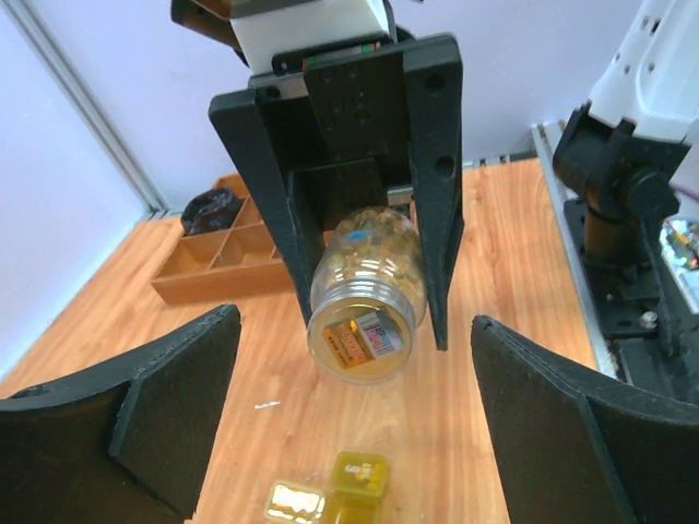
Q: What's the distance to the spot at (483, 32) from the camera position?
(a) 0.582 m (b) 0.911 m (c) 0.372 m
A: a
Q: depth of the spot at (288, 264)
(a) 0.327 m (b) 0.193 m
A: b
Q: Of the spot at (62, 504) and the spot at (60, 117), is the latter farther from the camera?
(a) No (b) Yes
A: b
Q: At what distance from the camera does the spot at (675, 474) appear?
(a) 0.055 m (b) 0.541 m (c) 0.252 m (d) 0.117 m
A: a
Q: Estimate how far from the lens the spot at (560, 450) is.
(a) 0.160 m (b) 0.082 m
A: b
